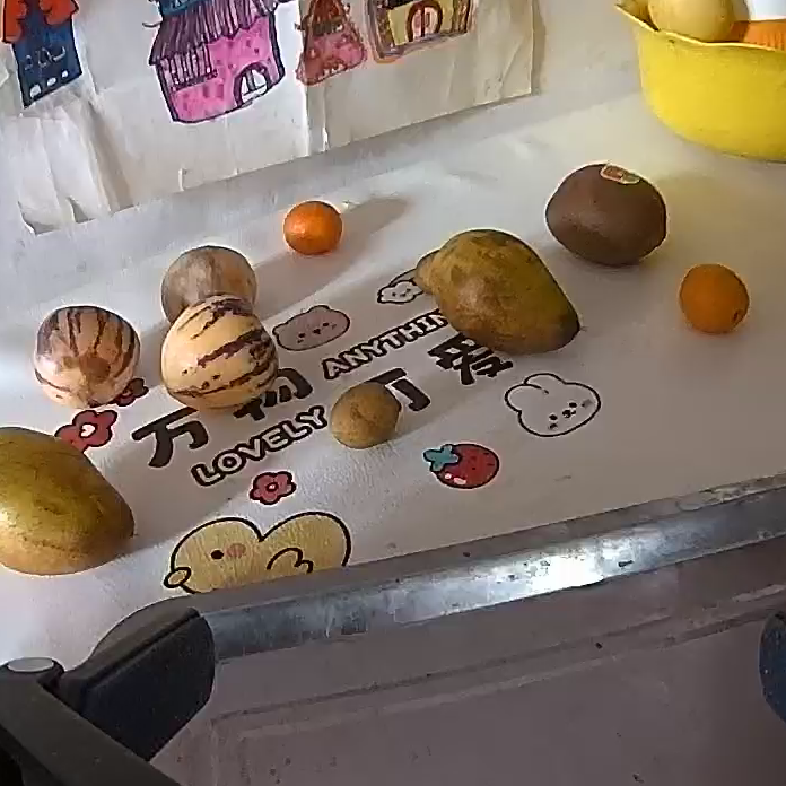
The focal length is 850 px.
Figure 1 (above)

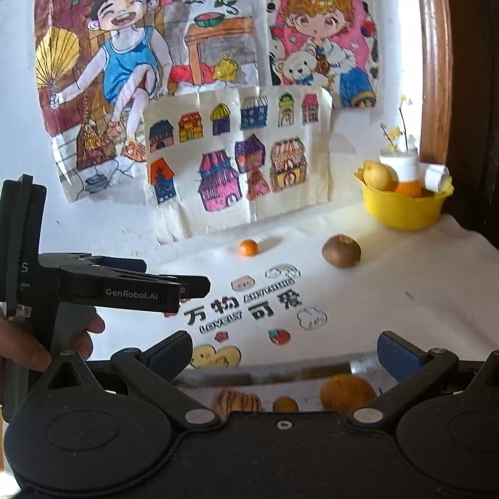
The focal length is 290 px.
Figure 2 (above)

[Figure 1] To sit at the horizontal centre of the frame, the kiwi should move left.
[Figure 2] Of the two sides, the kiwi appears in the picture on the right.
